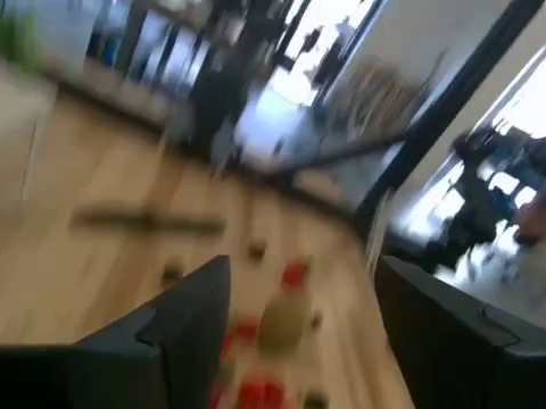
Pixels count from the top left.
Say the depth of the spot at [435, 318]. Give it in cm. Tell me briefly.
The spot at [435, 318] is at a depth of 7.4 cm.

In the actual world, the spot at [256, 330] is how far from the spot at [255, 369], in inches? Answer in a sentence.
In the real scene, the spot at [256, 330] and the spot at [255, 369] are separated by 2.0 in, point to point.

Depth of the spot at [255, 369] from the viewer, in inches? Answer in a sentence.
The spot at [255, 369] lies at roughly 14.7 in from the camera.

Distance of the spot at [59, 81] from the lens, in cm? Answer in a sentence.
In camera coordinates, the spot at [59, 81] has a depth of 61.8 cm.

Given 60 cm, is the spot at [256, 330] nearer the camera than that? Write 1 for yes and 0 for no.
1

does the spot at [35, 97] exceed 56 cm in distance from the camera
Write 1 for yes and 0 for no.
0

